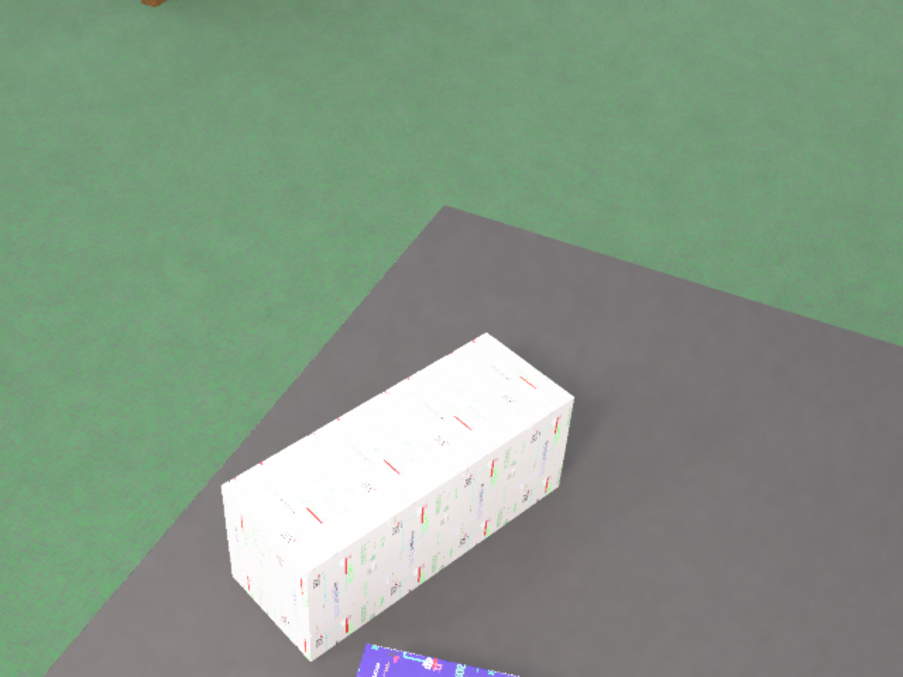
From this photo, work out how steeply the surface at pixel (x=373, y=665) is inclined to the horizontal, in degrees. About 0°.
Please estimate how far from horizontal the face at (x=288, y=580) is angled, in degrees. About 90°.
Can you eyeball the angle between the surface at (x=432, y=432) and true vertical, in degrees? About 90°.
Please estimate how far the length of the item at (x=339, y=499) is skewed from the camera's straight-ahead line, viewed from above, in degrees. About 45°.
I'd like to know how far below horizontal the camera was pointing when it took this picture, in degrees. About 41°.
